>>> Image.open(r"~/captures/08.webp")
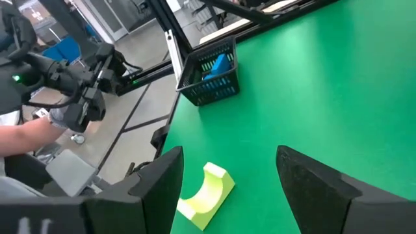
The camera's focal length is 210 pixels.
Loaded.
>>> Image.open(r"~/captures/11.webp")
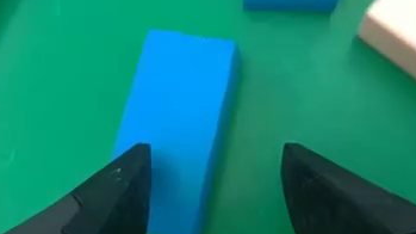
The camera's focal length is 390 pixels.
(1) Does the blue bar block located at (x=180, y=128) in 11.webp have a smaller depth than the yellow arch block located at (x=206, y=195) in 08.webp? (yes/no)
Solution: Yes.
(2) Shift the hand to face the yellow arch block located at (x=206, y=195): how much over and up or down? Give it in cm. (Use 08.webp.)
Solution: Left by 1.4 cm; down by 10.2 cm.
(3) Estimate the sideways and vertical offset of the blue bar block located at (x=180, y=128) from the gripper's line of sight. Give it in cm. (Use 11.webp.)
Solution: Left by 1.1 cm; up by 1.0 cm.
